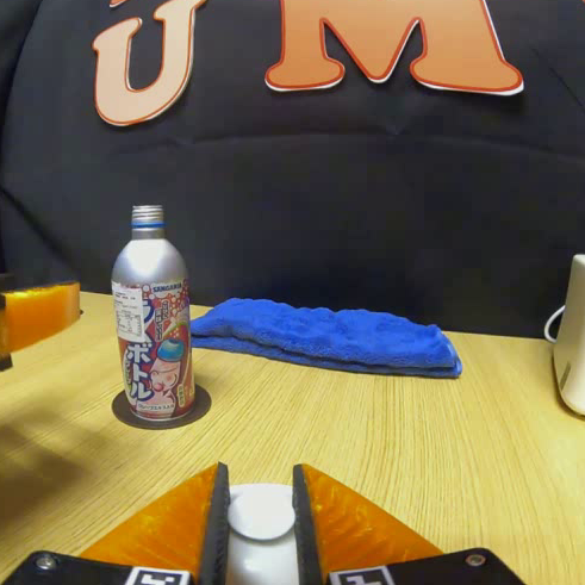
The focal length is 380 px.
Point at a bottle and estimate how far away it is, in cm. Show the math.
Pixel: (149, 277)
Edge pixels: (116, 315), (189, 310)
Size in pixels = sqrt((189 - 116)^2 + (315 - 310)^2) = 73 px
Physical size ≈ 5.8 cm
Distance from the camera = focal length * physical size / size in pixels = 380 * 5.8 / 73 = 30.2 cm
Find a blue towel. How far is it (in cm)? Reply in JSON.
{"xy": [350, 340], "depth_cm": 45.3}
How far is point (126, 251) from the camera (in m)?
0.280
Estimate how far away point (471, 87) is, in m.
0.367
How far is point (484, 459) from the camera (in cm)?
25.2
